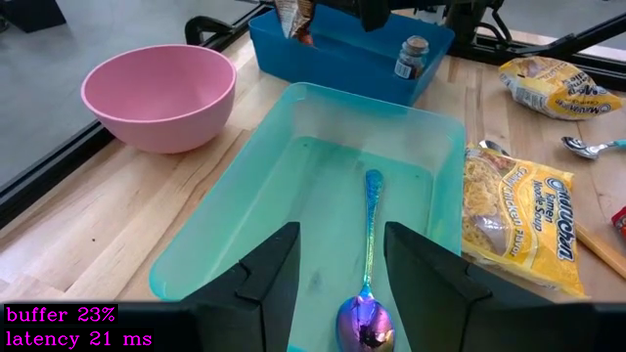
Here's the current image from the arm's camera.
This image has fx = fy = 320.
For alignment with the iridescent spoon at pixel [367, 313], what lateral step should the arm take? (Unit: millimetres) Right by 27 mm.
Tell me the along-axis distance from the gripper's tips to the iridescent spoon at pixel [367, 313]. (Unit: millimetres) 84 mm.
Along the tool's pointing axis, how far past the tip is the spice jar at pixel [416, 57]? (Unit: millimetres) 385 mm.
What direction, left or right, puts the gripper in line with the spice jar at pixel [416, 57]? Right.
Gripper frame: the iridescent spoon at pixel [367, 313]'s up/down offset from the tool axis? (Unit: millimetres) Down by 113 mm.
